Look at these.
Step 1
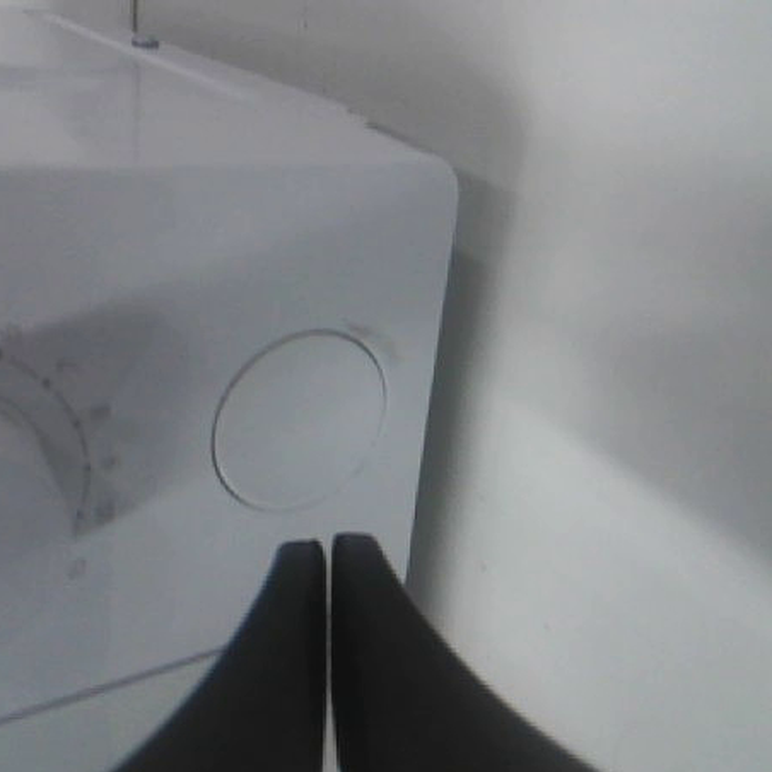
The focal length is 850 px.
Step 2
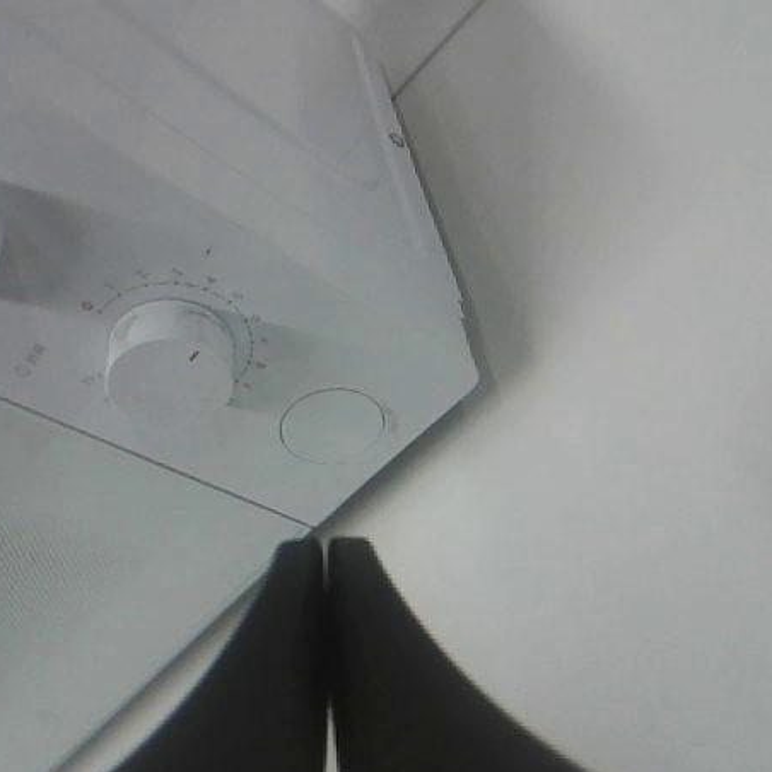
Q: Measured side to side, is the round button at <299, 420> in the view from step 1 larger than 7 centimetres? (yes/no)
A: no
